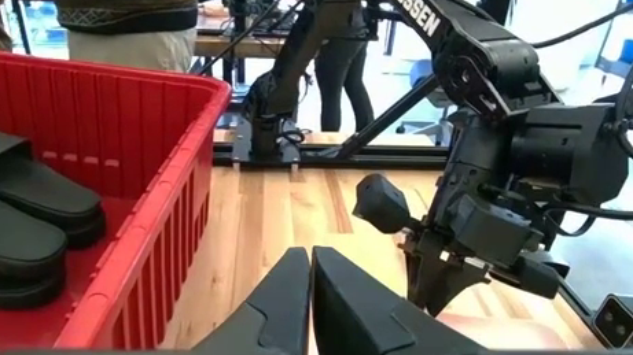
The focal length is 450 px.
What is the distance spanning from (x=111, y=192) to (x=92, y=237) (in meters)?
0.123

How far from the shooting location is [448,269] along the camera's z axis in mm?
414

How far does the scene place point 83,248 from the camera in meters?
0.546

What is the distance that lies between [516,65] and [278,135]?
48.6 centimetres

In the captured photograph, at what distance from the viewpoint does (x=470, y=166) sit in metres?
0.412

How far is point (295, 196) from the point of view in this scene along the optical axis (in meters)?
0.749

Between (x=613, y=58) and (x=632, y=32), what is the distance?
24.4 cm

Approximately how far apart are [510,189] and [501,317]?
0.199 meters

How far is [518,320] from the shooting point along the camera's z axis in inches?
20.71

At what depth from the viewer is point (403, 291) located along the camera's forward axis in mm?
559

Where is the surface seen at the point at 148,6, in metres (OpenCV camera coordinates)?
(-0.399, -0.408, 1.027)

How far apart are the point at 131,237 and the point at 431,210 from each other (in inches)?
10.79

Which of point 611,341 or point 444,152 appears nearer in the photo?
point 611,341

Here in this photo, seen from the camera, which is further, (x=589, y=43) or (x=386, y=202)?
(x=589, y=43)

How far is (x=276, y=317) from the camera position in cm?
6.7

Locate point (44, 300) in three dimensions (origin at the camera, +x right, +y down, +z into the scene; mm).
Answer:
(-297, 135, 452)

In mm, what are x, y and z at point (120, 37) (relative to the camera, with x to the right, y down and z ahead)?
(-485, -346, 1058)

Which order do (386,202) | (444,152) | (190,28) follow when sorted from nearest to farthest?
(386,202) < (444,152) < (190,28)

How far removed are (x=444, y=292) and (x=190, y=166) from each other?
0.258m

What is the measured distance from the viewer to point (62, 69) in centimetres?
58.3

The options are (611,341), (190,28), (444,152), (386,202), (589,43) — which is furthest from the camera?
(589,43)

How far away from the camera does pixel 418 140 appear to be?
985 mm

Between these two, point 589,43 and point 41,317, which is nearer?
point 41,317
